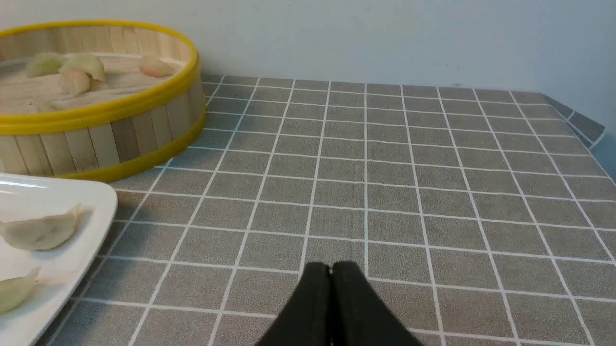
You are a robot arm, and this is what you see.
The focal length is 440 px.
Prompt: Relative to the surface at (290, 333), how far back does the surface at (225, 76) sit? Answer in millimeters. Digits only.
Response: 531

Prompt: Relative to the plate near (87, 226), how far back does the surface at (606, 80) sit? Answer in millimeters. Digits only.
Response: 244

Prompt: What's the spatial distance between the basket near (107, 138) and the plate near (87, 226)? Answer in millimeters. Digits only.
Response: 84

